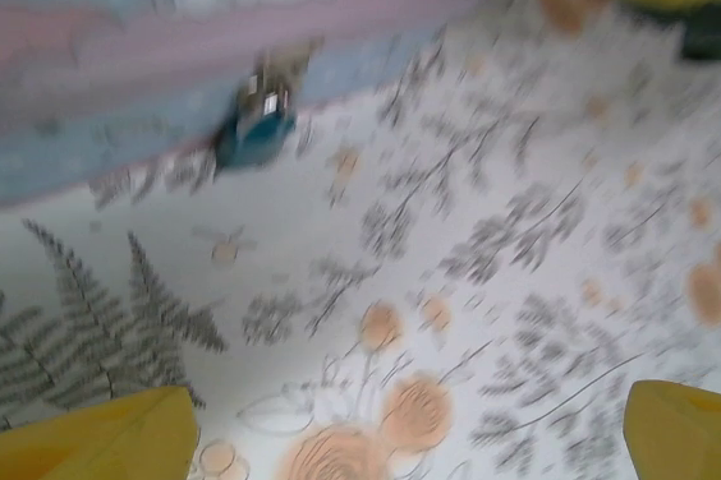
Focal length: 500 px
- the padlock at 253,128 lateral side relative to the gripper: Left.
- the blue box at 141,32 lateral side relative to the gripper: Left.
- gripper advance to level with the blue box at 141,32: 4.4 centimeters.
- forward gap from fingertips along the gripper's axis to the padlock at 253,128: 8.9 centimeters.
